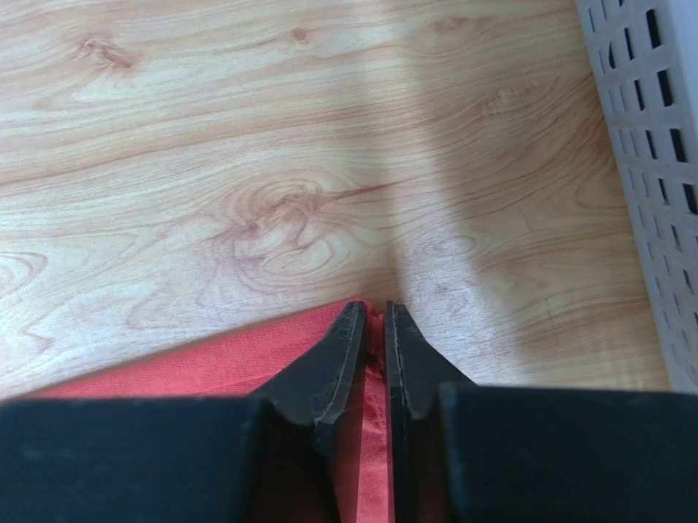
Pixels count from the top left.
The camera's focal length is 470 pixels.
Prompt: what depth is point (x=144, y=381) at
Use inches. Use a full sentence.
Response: The photo places point (x=144, y=381) at a depth of 6.2 inches.

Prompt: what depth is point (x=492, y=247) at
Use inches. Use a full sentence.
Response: The photo places point (x=492, y=247) at a depth of 5.9 inches.

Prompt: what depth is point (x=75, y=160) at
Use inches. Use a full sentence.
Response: The photo places point (x=75, y=160) at a depth of 5.8 inches.

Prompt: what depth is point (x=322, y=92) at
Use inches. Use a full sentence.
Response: The photo places point (x=322, y=92) at a depth of 5.6 inches.

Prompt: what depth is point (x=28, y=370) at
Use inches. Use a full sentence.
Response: The photo places point (x=28, y=370) at a depth of 6.3 inches.

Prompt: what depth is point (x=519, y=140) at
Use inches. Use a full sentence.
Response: The photo places point (x=519, y=140) at a depth of 5.6 inches.

